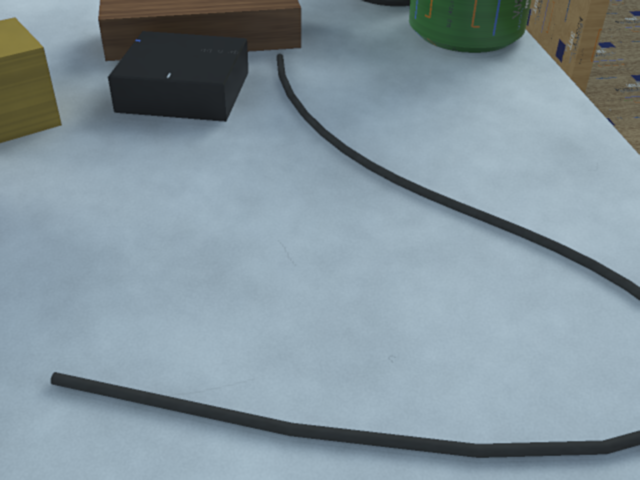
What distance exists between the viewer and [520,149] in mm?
369

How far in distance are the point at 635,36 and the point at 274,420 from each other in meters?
2.904

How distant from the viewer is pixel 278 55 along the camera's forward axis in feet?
1.433

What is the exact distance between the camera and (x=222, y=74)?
1.242 feet

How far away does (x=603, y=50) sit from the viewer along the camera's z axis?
265.8 centimetres

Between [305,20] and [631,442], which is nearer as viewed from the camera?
[631,442]

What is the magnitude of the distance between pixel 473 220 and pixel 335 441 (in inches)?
5.17

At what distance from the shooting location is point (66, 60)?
0.436m

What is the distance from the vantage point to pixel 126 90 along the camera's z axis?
0.380 meters

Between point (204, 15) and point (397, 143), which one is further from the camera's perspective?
point (204, 15)

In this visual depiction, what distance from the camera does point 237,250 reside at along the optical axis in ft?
0.999

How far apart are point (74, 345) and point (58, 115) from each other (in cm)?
15.7

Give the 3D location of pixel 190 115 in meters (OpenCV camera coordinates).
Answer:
(-0.067, -0.064, 0.384)

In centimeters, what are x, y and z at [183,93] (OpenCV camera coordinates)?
(-6.9, -7.4, 37.6)

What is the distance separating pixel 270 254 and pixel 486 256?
0.290 feet

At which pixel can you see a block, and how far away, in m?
[200, 18], 0.431 m

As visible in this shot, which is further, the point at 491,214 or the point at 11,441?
the point at 491,214

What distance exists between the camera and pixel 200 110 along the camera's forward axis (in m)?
0.381
